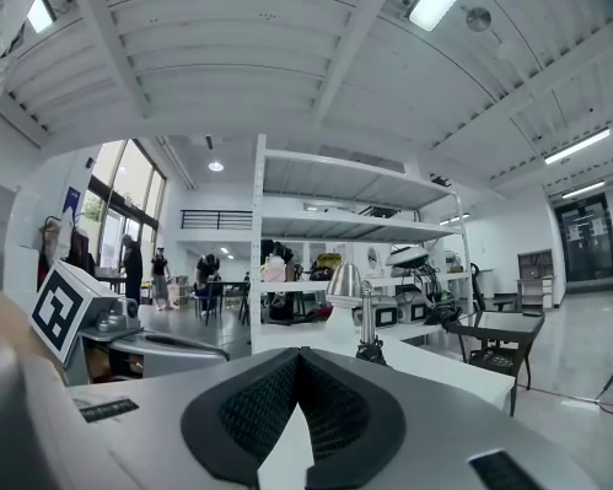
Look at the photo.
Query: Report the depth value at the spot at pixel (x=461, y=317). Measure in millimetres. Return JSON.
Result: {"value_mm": 1211}
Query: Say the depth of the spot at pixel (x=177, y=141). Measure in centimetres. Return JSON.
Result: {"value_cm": 429.4}
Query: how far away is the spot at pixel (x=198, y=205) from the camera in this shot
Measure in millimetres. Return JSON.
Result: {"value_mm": 6345}
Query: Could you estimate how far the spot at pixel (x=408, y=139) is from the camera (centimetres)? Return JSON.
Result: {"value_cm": 222.3}
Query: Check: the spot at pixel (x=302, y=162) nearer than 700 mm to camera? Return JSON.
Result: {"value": false}
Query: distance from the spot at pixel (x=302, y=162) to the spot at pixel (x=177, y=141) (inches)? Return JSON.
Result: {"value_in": 211.0}
